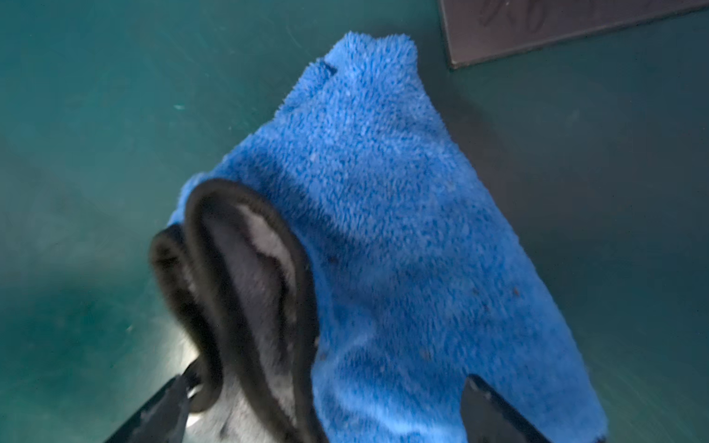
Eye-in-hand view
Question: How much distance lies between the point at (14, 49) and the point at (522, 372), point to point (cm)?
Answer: 26.7 cm.

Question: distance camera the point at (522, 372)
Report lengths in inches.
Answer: 4.1 in.

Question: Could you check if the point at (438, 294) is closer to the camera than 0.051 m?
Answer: No.

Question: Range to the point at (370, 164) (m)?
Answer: 0.104 m.

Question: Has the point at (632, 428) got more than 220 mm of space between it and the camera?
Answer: No.

